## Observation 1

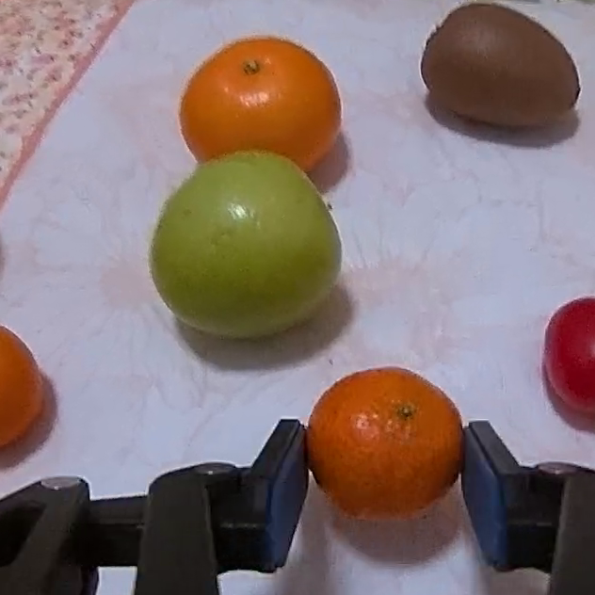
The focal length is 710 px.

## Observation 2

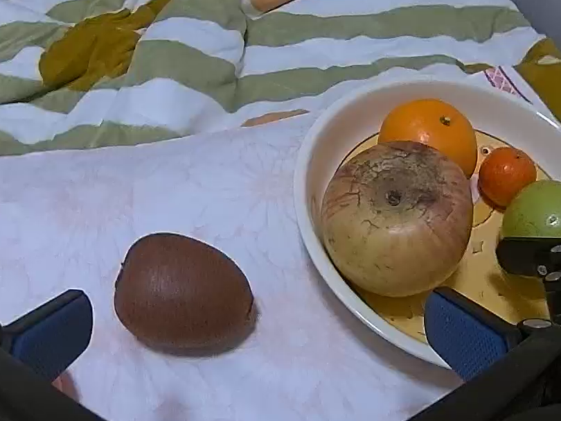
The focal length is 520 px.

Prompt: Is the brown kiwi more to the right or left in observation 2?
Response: Left.

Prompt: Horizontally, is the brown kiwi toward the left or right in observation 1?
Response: Right.

